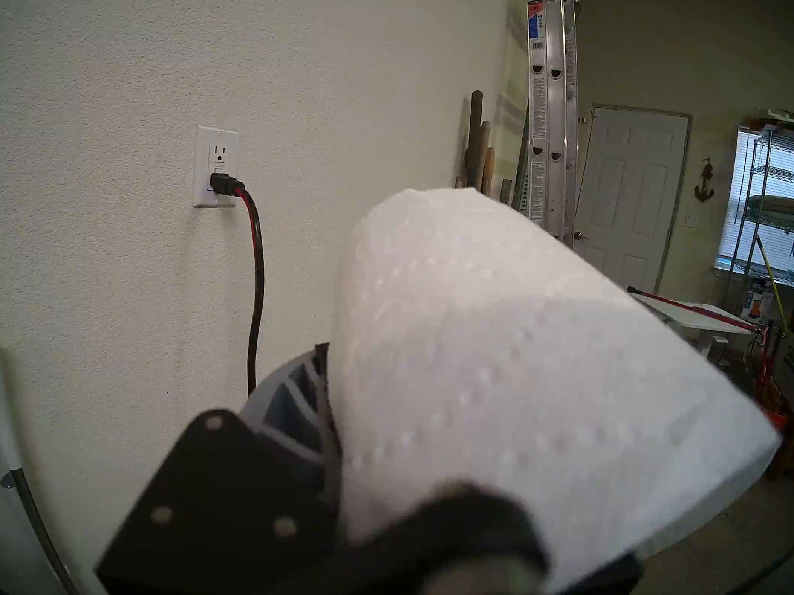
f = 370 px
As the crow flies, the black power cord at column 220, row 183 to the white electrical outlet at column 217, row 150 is 5.1 cm.
